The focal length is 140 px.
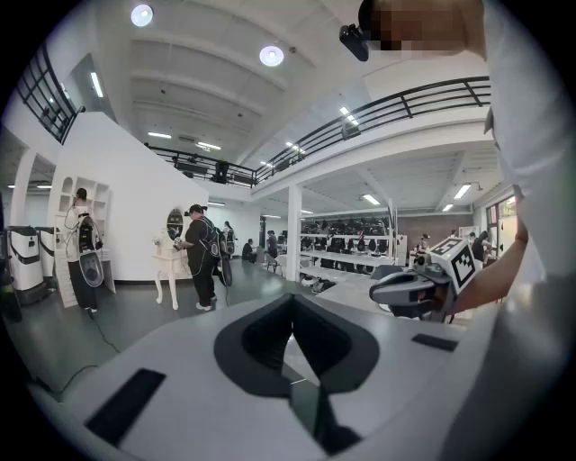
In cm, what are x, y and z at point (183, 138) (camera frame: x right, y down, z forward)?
(-481.6, -411.8, 449.0)

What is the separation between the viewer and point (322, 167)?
8.461ft

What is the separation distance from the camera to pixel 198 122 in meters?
3.900

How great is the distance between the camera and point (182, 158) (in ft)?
11.799

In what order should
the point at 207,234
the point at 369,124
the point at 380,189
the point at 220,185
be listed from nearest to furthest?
the point at 207,234 → the point at 369,124 → the point at 380,189 → the point at 220,185

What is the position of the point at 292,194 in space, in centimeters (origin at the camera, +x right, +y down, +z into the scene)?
(4.7, -86.7, 325.7)

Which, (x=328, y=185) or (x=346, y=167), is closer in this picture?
(x=346, y=167)

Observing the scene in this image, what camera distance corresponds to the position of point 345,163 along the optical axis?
2211 millimetres

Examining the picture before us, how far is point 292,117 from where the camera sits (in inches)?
133.36

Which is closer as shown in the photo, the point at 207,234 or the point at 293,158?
the point at 207,234

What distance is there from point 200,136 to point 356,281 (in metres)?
7.387

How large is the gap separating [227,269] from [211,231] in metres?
0.595

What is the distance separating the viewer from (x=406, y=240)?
4.901 metres

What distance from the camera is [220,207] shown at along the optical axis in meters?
4.796

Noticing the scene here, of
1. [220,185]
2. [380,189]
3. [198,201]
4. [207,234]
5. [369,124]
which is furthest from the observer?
[220,185]

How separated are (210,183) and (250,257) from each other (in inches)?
122.19

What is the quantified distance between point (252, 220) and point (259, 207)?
2.062 ft

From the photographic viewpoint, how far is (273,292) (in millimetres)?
2573

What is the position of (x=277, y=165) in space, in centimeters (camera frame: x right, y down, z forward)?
(-39.6, -204.0, 406.5)

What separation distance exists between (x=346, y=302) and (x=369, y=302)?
0.517 feet

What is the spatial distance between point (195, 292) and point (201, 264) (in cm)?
108.1

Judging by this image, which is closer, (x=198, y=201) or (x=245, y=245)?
(x=198, y=201)

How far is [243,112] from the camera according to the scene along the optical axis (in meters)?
3.767
